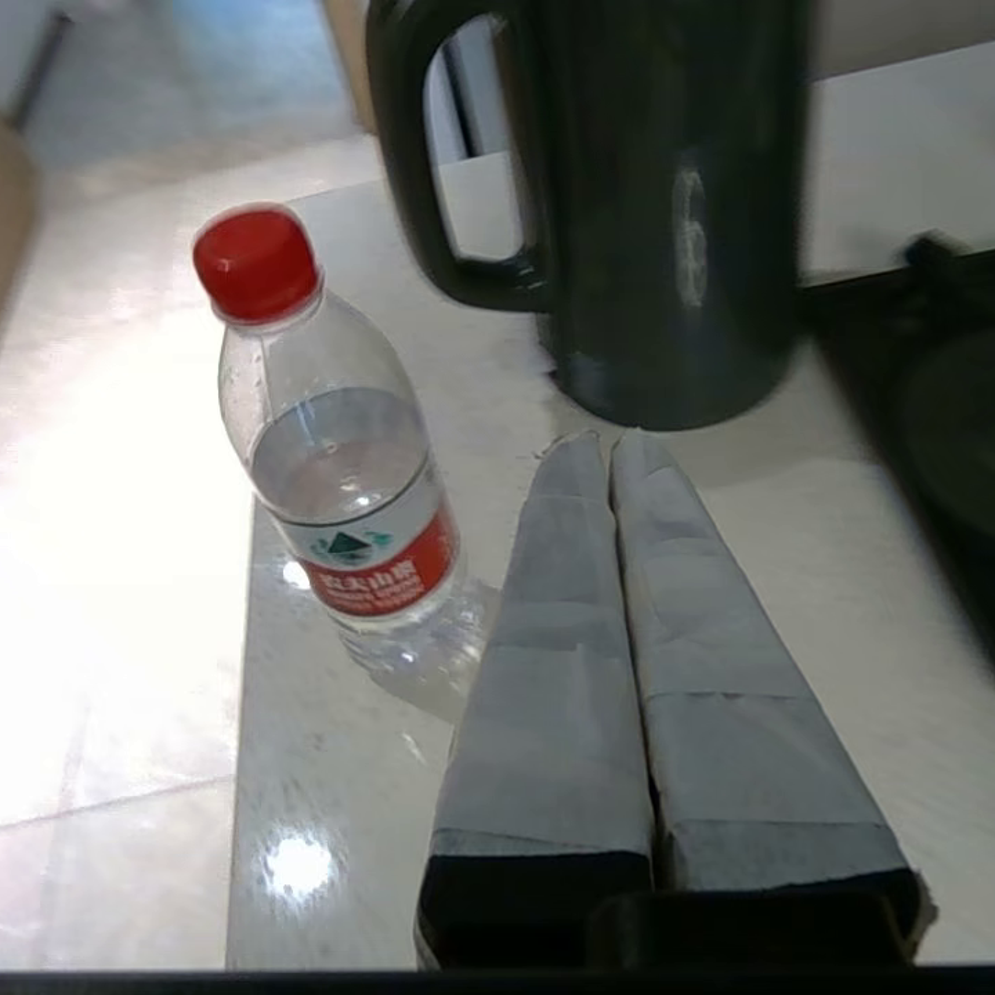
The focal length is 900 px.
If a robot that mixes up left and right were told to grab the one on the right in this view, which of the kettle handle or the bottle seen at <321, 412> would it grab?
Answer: The bottle
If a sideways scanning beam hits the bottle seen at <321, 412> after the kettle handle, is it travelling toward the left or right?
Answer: Left
